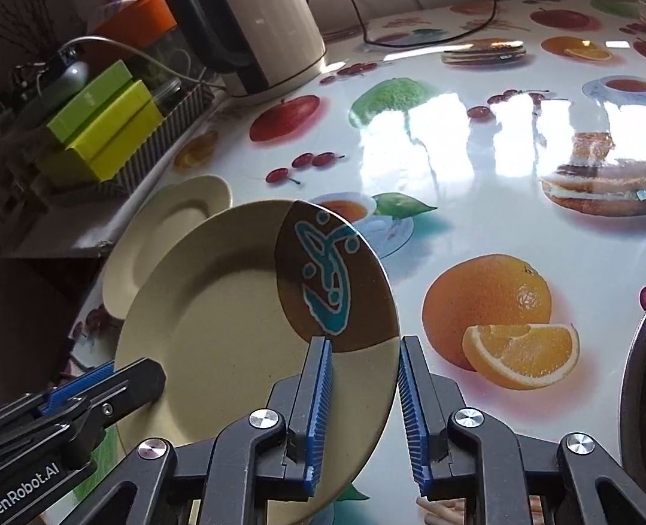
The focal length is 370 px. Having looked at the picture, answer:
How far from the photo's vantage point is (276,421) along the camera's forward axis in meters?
0.080

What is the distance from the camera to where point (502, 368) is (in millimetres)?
144

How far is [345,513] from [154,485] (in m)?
0.108

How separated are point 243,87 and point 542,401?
437 millimetres

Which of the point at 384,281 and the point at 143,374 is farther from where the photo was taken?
the point at 143,374

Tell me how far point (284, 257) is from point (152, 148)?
395 millimetres

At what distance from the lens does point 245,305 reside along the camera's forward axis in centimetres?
16.0

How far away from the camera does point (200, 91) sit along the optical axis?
505 mm

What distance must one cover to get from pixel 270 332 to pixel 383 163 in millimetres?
163

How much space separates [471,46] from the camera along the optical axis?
0.332 m

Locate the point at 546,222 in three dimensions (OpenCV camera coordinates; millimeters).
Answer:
(123, -21, 175)

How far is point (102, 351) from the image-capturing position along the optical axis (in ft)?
0.875

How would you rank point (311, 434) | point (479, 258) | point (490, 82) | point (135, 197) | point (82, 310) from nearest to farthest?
point (311, 434)
point (479, 258)
point (490, 82)
point (82, 310)
point (135, 197)

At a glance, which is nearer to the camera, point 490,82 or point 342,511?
point 342,511

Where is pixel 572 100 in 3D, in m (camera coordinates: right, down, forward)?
(0.196, -0.130, 0.223)

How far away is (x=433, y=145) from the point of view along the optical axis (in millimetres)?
250

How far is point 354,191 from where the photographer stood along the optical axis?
0.253m
